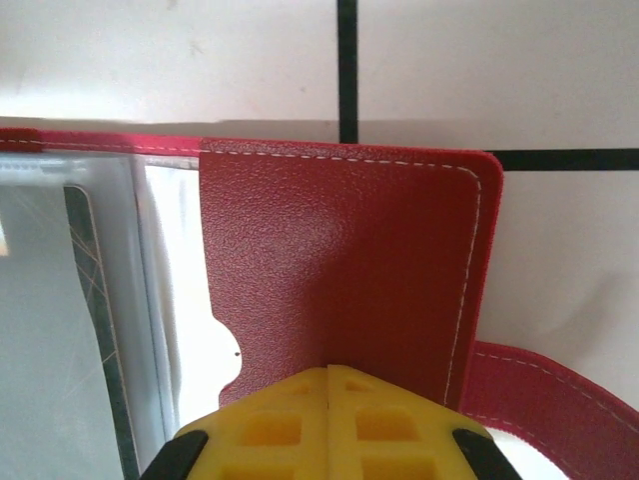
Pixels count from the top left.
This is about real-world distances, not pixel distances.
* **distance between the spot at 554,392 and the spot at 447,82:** 68 mm.
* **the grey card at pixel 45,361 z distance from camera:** 102 mm.
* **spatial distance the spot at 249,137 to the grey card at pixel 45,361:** 80 mm.
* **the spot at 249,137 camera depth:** 83 mm.
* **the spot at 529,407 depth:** 87 mm.
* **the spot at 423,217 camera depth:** 75 mm.
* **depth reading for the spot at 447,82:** 72 mm.
